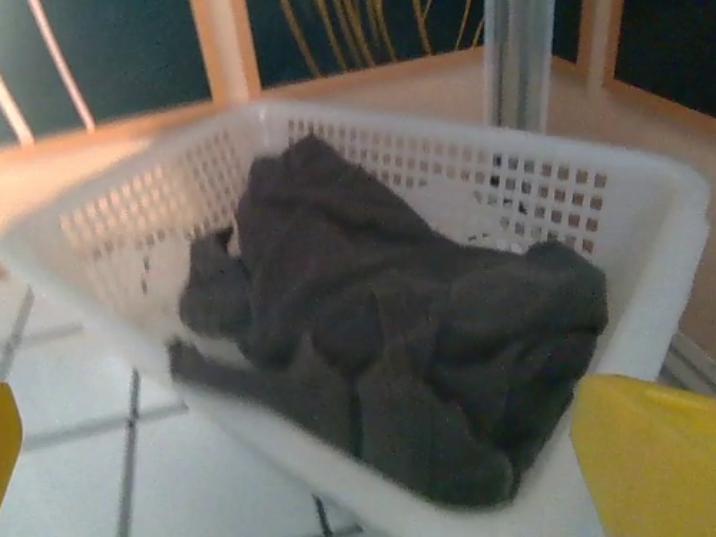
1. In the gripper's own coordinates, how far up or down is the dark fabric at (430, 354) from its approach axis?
down 0.106 m
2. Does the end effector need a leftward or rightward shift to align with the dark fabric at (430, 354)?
right
